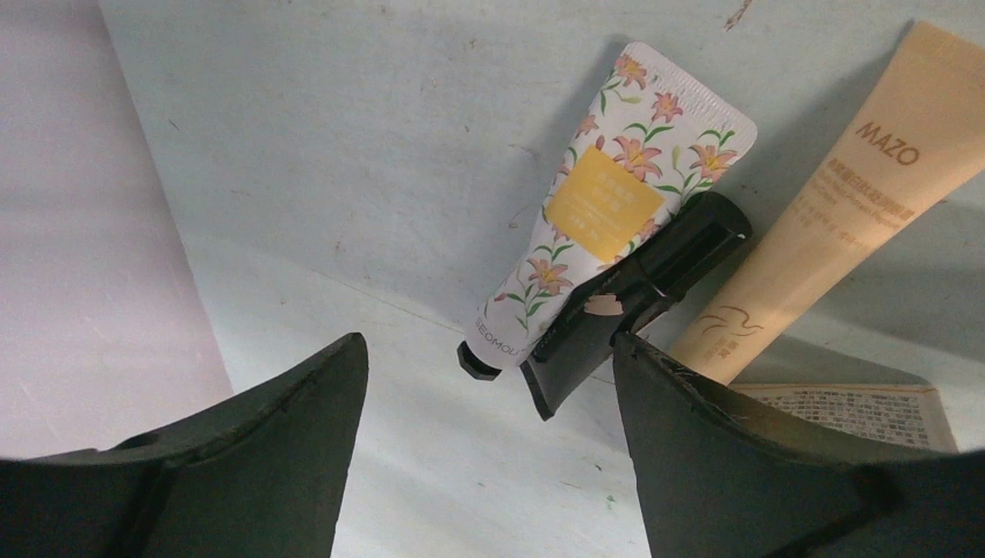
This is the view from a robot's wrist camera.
If the floral white tube @ (610, 192) were pulled directly toward the beige tube @ (854, 198), would it move to the right or left in the image? -> right
To find the floral white tube @ (610, 192) in the image after spotting the beige tube @ (854, 198), should I look right or left? -> left
